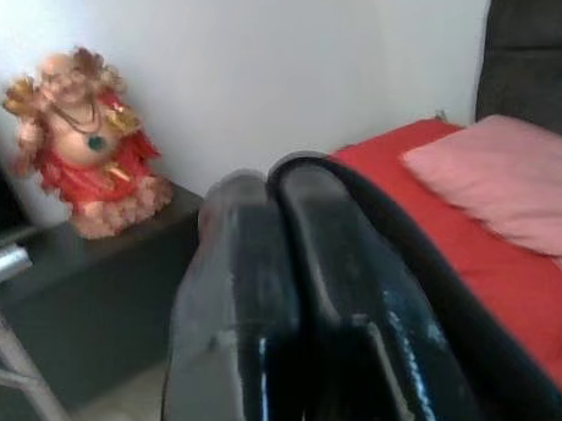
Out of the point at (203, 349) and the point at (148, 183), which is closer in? the point at (203, 349)
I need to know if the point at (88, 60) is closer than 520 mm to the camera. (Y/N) N
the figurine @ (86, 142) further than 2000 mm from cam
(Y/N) N
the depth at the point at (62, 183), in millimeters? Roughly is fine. approx. 1055 mm
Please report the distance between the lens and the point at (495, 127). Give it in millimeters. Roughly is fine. approx. 1041 mm
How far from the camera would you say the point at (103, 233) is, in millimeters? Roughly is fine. approx. 1085 mm
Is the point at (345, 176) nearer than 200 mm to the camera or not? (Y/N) Y
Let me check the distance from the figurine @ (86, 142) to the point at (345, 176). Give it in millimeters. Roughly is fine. approx. 1022 mm
